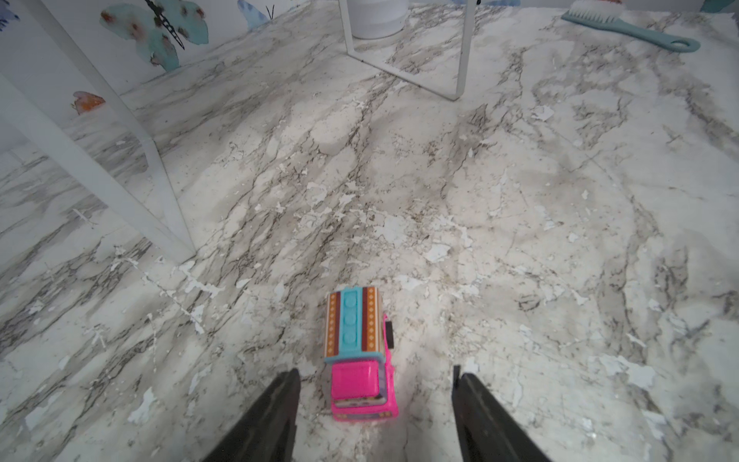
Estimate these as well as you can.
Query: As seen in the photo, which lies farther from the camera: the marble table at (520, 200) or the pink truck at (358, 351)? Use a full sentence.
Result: Comparing how far the marble table at (520, 200) and the pink truck at (358, 351) are from the camera, the farther is the marble table.
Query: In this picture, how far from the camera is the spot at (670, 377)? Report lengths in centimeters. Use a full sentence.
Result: In camera coordinates, the spot at (670, 377) has a depth of 11.7 centimeters.
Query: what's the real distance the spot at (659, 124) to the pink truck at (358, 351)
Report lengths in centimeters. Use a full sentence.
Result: In the real scene, the spot at (659, 124) and the pink truck at (358, 351) are separated by 30.5 centimeters, point to point.
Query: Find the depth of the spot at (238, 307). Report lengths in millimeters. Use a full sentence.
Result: The z-distance from the camera to the spot at (238, 307) is 159 millimeters.
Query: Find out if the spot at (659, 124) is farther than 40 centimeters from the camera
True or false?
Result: False.
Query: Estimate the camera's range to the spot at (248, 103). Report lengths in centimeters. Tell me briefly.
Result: The spot at (248, 103) sits 32.1 centimeters from the camera.
